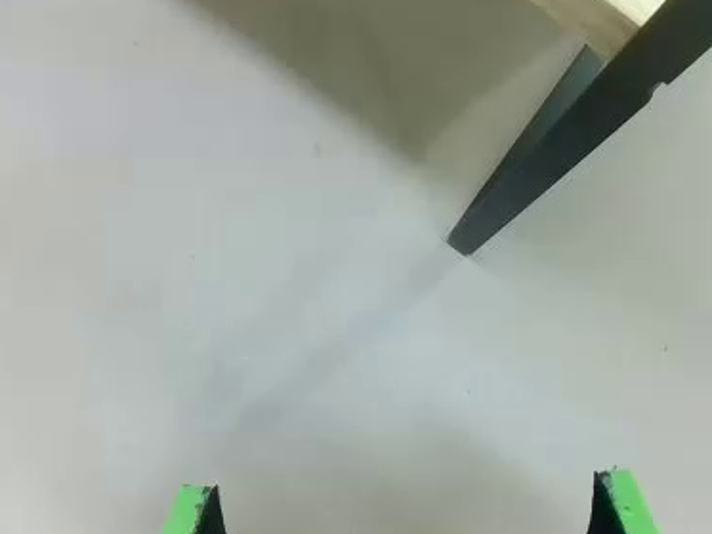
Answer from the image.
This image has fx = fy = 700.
**Question:** Quick check: how far is the spot at pixel (285,439) from the spot at pixel (31,325), in metres? Format: JSON
**Answer:** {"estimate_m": 0.112}

**Question:** Camera-to-spot at pixel (60,145) range, in metres? Format: JSON
**Answer:** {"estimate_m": 0.272}

**Question:** Depth of the spot at pixel (285,439) from the viewer, in metres? Format: JSON
**Answer:** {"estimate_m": 0.246}

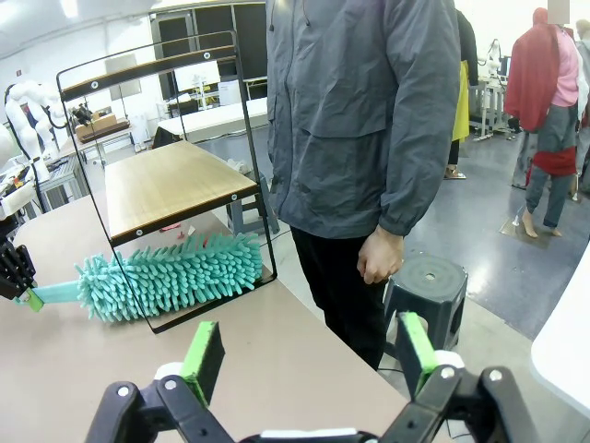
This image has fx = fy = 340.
**Question:** Quick check: how far is the spot at pixel (396,21) from the spot at pixel (134,40), in metres? Format: JSON
**Answer:** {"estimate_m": 6.707}

**Question:** Camera-to-spot at pixel (134,40) range, in metres? Format: JSON
**Answer:** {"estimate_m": 5.285}

**Question:** Depth of the spot at pixel (396,21) from the viewer, in metres? Format: JSON
**Answer:** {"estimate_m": 0.425}

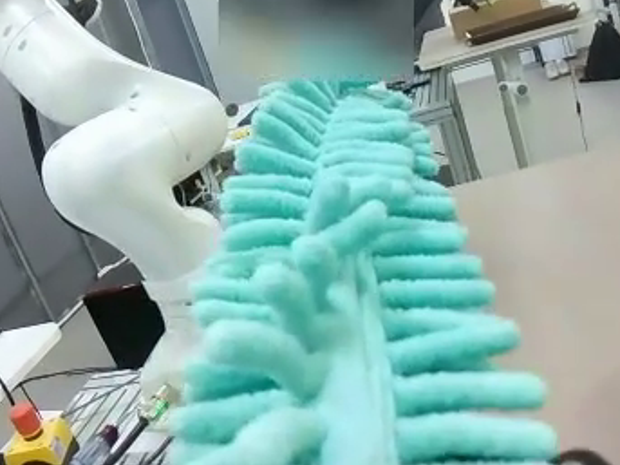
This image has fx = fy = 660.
**Question:** Quick check: how far is the spot at pixel (593,446) from the spot at pixel (20,196), in metres? Format: JSON
**Answer:** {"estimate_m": 3.982}

**Question:** Camera-to-spot at pixel (20,196) range, in metres? Format: JSON
**Answer:** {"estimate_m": 3.818}

**Question:** Depth of the spot at pixel (78,274) from the viewer, in metres? Format: JSON
**Answer:** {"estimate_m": 4.170}

